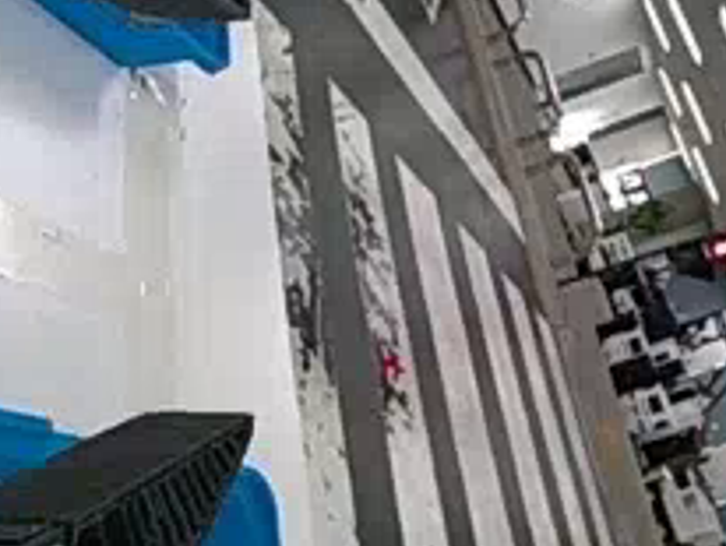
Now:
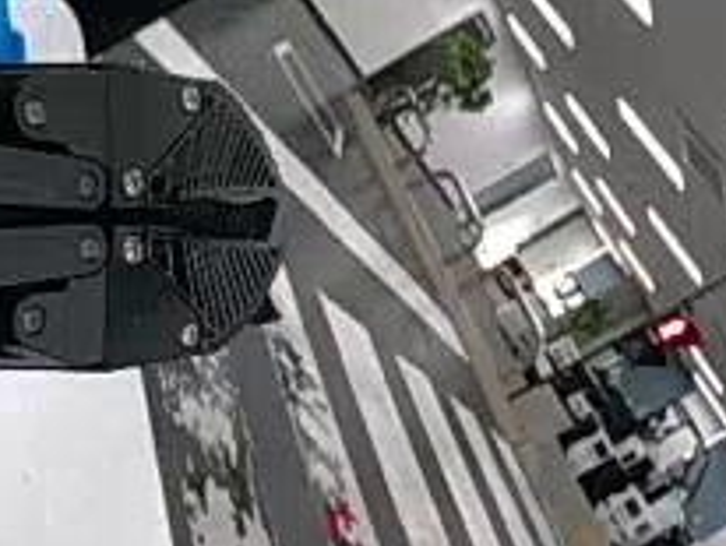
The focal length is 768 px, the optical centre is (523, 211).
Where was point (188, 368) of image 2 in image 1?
[277, 217]
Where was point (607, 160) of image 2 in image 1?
[698, 66]
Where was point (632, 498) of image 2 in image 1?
[656, 395]
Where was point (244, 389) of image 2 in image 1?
[321, 240]
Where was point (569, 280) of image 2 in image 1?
[636, 176]
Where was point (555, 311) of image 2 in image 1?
[616, 205]
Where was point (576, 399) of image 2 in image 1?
[621, 294]
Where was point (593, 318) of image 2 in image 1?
[653, 219]
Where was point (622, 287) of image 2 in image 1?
[686, 192]
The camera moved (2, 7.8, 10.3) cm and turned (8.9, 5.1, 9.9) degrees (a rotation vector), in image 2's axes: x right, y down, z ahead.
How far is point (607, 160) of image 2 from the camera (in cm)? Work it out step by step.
Match in image 1: (698, 66)
Lens distortion: small
With the camera's turn undone = (698, 66) rotated by (-8.9, -5.1, -9.9) degrees = (609, 167)
Parallax in y = 167 - 160 = 7 px, too small to triangulate
Depth by eye ≈ 866.5 cm
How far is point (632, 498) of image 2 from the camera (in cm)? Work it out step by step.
Match in image 1: (656, 395)
Lens distortion: small
With the camera's turn undone = (656, 395) rotated by (-8.9, -5.1, -9.9) degrees = (632, 502)
Parallax in y = 502 - 498 = 4 px, too small to triangulate
Depth by eye ≈ 892.1 cm
